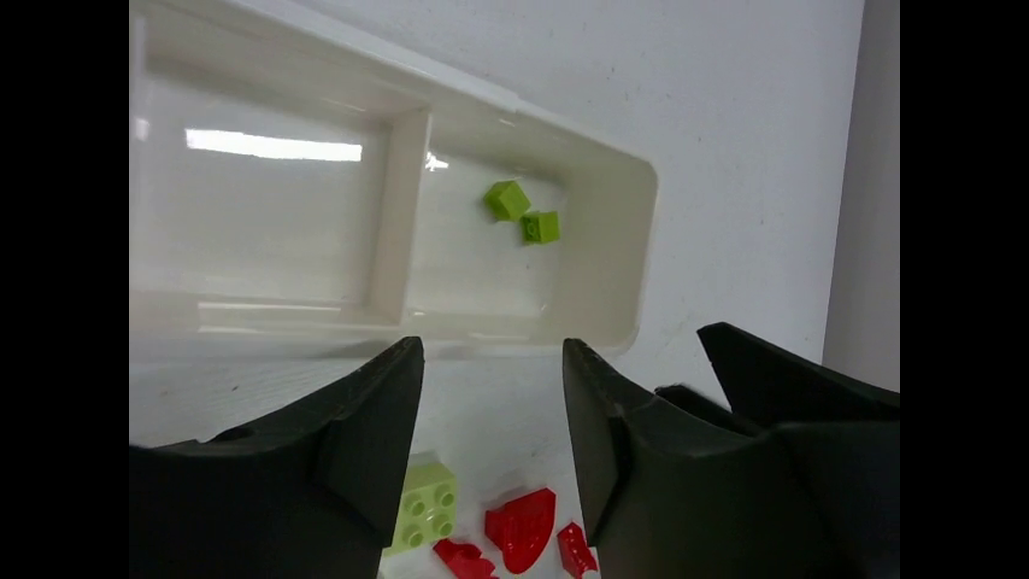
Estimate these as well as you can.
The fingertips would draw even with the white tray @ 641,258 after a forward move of 3.2 in.
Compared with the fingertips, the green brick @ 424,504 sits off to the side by 1.5 in to the left.
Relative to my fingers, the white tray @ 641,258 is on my right.
